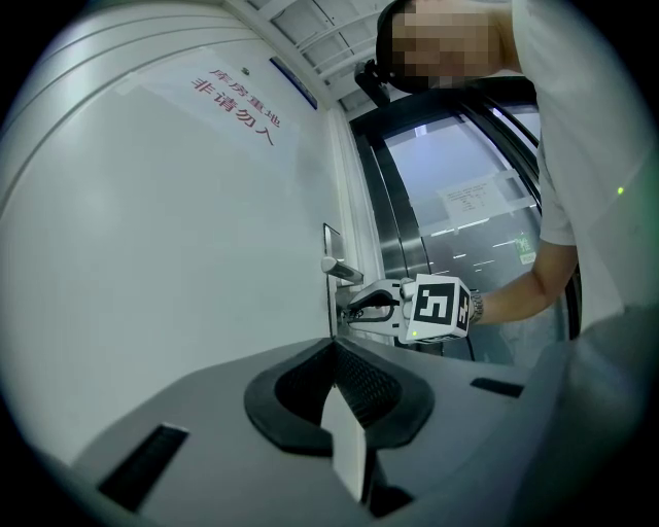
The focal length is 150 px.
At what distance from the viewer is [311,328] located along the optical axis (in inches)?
9.19

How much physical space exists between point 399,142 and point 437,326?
1.230m

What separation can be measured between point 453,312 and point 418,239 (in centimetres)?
65.2

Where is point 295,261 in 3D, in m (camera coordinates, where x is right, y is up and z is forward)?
(-0.055, 0.003, 0.237)

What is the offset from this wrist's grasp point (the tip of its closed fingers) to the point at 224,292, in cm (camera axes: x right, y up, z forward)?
(-11.4, 2.4, 2.8)

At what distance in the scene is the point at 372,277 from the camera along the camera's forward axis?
0.406 metres

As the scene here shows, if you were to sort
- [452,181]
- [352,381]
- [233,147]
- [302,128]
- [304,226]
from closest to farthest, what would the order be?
[352,381] < [233,147] < [304,226] < [302,128] < [452,181]

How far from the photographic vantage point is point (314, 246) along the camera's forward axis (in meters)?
0.292

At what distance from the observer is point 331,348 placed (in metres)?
0.096

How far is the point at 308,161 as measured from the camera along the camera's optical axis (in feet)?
1.124

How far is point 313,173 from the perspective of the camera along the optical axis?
0.349 meters

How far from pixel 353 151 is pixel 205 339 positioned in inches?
30.66

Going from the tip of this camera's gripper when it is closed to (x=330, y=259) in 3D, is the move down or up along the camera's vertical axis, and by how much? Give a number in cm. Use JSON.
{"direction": "up", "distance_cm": 5.8}

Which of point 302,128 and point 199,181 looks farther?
point 302,128

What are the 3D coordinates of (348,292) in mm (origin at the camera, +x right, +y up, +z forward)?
(41, -65, 338)

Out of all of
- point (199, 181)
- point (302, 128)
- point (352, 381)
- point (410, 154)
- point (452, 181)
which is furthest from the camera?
point (410, 154)

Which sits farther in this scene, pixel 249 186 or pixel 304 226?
pixel 304 226

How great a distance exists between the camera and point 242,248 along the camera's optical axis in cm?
16.5

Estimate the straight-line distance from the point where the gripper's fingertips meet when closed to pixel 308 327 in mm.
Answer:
133

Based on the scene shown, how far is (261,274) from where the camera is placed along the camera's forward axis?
181 mm

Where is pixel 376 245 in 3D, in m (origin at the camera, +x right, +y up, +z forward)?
(0.142, 0.056, 0.465)

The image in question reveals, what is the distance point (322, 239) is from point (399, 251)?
539mm

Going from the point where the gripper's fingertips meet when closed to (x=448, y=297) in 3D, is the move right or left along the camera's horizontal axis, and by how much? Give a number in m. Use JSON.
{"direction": "right", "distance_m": 0.129}

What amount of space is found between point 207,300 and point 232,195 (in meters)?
0.125

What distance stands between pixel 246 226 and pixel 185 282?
0.312ft

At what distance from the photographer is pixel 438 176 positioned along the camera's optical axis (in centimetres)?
68.7
